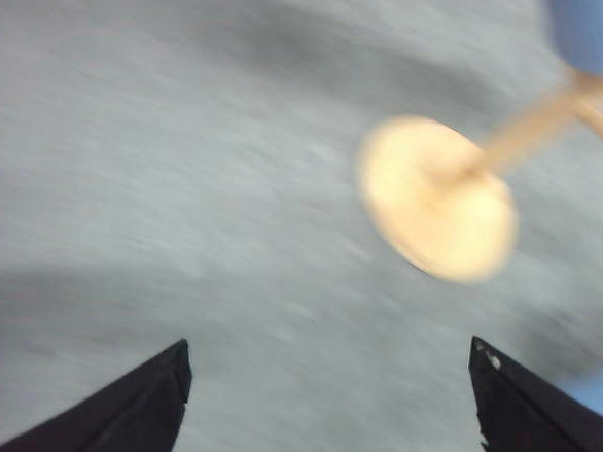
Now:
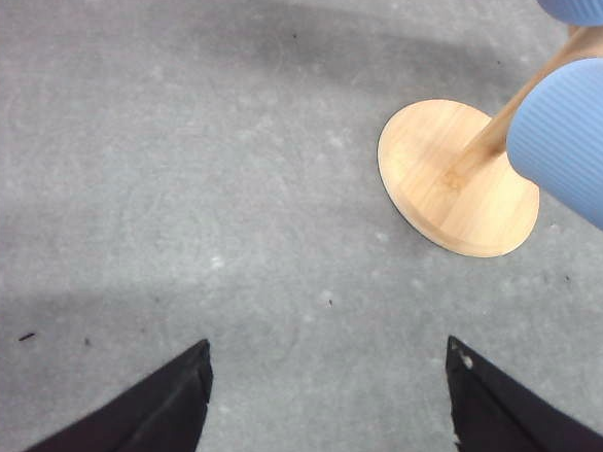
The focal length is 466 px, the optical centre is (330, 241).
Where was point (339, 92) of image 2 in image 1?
[327, 101]
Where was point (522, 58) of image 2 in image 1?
[503, 87]
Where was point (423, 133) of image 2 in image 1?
[406, 151]
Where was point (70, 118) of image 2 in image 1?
[50, 102]
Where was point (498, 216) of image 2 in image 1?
[470, 240]
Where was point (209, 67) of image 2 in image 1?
[199, 63]
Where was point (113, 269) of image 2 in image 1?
[84, 264]
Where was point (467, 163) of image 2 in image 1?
[446, 186]
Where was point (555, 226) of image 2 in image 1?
[522, 253]
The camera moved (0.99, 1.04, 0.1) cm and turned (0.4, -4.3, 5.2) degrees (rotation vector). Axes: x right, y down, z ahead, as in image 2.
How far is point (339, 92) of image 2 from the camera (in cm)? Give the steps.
Same point in image 1: (327, 101)
Lens distortion: small
Without the rotation = (327, 101) rotated by (-0.4, 4.3, -5.2) degrees = (349, 104)
Parallax in y = 104 - 92 = 12 px
Pixels from centre = 104 - 241 = -137 px
Depth = (focal length * move down - pixels from centre * move ahead) / parallax = (466 * 1.04 - (-137) * 0.1) / 12 = (484.64 - (-13.7)) / 12 = 498.34 / 12 = 41.5 cm
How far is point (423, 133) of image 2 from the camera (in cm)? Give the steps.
Same point in image 1: (406, 151)
Lens distortion: small
Without the rotation = (406, 151) rotated by (-0.4, 4.3, -5.2) degrees = (434, 145)
Parallax in y = 145 - 133 = 12 px
Pixels from centre = 145 - 241 = -96 px
Depth = (focal length * move down - pixels from centre * move ahead) / parallax = (466 * 1.04 - (-96) * 0.1) / 12 = (484.64 - (-9.6)) / 12 = 494.24 / 12 = 41.2 cm
